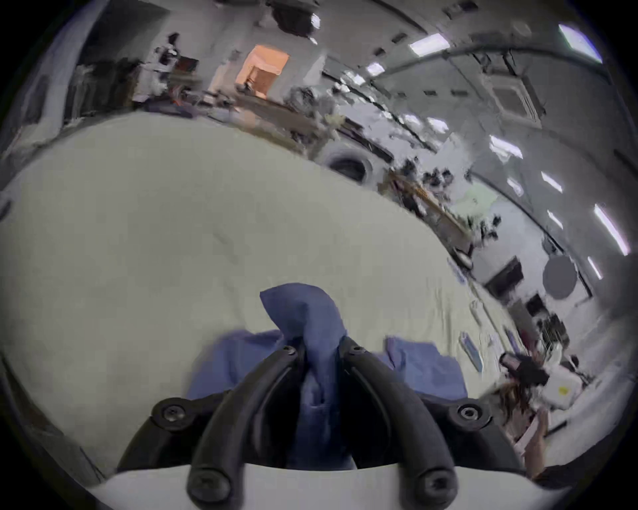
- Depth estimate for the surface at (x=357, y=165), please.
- Approximately 147 cm.
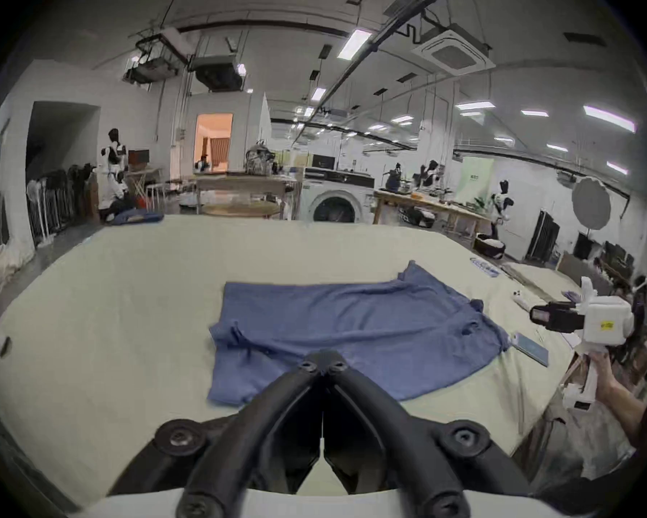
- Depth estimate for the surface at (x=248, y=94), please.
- Approximately 456 cm.
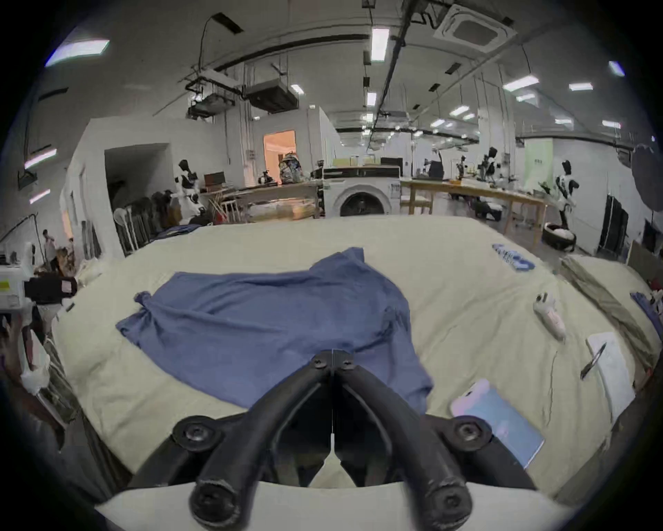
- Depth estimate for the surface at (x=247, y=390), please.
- Approximately 22 cm.
